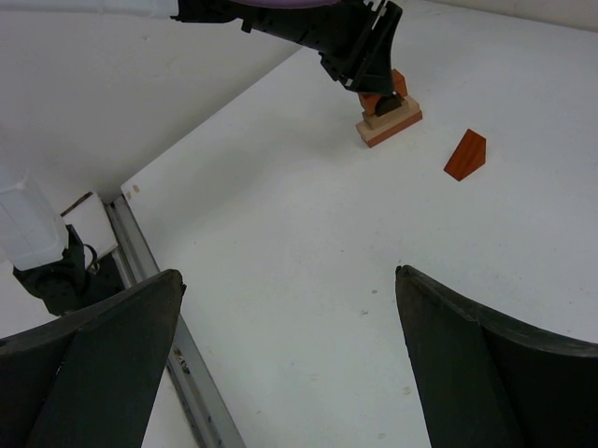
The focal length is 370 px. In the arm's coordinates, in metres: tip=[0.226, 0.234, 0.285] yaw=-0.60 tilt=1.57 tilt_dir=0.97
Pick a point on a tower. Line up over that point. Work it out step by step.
Tower: pixel (392, 121)
Going straight down, the gripper lands at: (393, 419)
Error right in the image ≈ 0.066 m
Error up in the image ≈ 0.369 m
Image right, in the arm's axes = (cos(yaw), sin(yaw)) = (cos(-0.60), sin(-0.60)) = (0.825, -0.565)
Image up, in the arm's axes = (-sin(yaw), cos(yaw)) = (0.565, 0.825)
Move = error right × image right + error up × image up = 0.066 × (0.825, -0.565) + 0.369 × (0.565, 0.825) = (0.263, 0.267) m
New position = tip + move = (0.226, 0.234) + (0.263, 0.267) = (0.489, 0.501) m
Distance to move = √(0.263² + 0.267²) = 0.375 m
Already lined up (within 0.02 m)? 0.375 ≥ 0.02, so no
